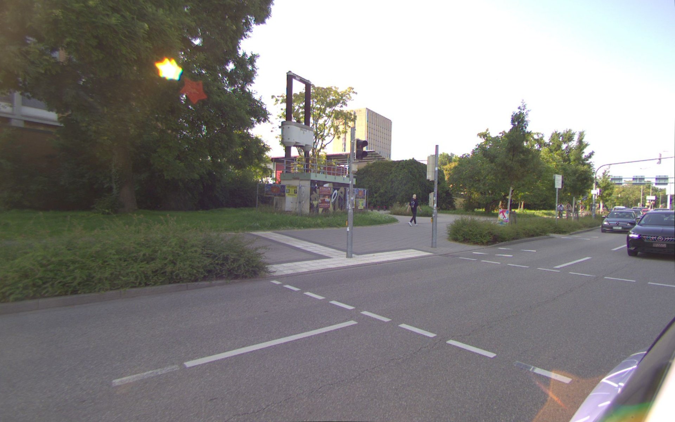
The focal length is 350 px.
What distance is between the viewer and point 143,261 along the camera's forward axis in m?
6.06

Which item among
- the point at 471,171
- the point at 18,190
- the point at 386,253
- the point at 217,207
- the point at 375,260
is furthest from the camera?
the point at 471,171

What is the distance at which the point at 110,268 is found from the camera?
18.4 feet

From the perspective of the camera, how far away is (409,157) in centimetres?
4058

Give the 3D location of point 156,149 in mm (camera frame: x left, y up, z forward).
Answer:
(6214, 1955, 12299)

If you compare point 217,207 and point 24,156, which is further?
point 217,207

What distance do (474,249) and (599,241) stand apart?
288 inches

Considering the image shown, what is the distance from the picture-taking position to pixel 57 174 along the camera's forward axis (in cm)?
2099

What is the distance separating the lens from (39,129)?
69.0 ft

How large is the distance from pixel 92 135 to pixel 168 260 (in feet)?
19.8

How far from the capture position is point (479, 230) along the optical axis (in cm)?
1351

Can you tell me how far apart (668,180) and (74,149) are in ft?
287

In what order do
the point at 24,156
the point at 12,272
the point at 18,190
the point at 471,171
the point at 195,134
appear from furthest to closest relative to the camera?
the point at 471,171 → the point at 24,156 → the point at 18,190 → the point at 195,134 → the point at 12,272

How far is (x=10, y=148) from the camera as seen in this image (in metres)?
18.6

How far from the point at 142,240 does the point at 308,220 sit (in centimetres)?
1107

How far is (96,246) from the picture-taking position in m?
5.45

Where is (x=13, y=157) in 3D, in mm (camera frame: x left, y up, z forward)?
(18130, 2735, 19785)

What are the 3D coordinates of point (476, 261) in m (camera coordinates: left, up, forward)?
(-3.92, -1.42, 9.53)

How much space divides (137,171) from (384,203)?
2753 centimetres

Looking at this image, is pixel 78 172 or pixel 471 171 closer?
pixel 78 172

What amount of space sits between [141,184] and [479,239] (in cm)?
1831

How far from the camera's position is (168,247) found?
5.97 metres

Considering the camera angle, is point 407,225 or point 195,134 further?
point 407,225
